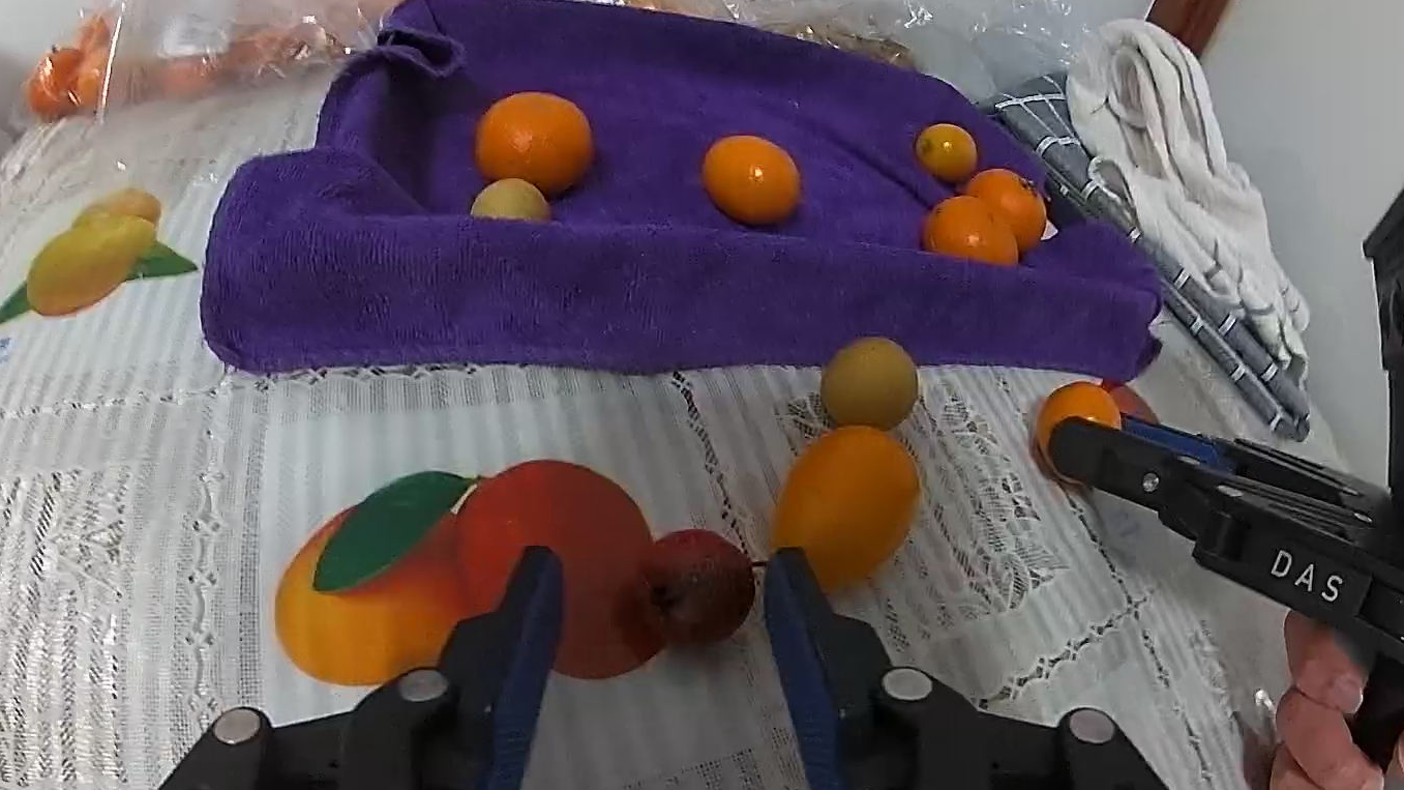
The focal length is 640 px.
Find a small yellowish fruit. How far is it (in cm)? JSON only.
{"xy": [514, 200], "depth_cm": 16.8}
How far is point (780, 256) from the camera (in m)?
0.161
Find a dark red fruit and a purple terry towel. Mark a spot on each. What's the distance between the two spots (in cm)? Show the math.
Dark red fruit: pixel (698, 579), depth ≈ 11.7 cm
Purple terry towel: pixel (348, 252), depth ≈ 12.9 cm
Offset in the image plane ≈ 10.3 cm
Depth offset = 12.9 - 11.7 = 1.2 cm
Straight-line distance = sqrt(offset in the image plane^2 + depth offset^2) = sqrt(10.3^2 + 1.2^2) = 10.4 cm
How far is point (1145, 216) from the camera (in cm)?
31.2
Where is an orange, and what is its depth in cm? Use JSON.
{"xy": [531, 135], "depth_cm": 18.8}
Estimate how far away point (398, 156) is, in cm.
18.0
